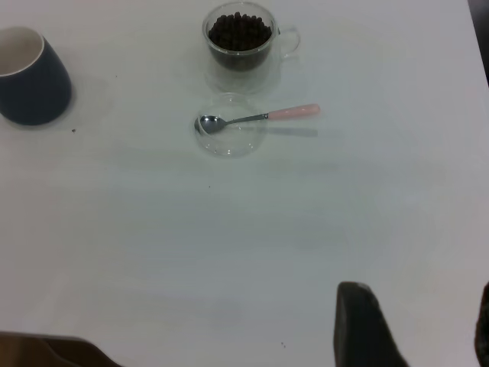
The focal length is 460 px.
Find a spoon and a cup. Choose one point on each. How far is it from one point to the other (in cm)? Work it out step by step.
Spoon: at (211, 124), depth ≈ 56.3 cm
Cup: at (34, 79), depth ≈ 51.2 cm
Difference in the image plane ≈ 19.4 cm
Depth difference = 56.3 - 51.2 = 5.1 cm
Straight-line distance = √(difference in the image plane² + depth difference²) = √(19.4² + 5.1²) = 20.1 cm
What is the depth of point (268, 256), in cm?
48.6
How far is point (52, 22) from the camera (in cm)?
65.7
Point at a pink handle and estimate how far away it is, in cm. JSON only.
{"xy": [306, 110], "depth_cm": 52.4}
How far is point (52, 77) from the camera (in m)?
0.53
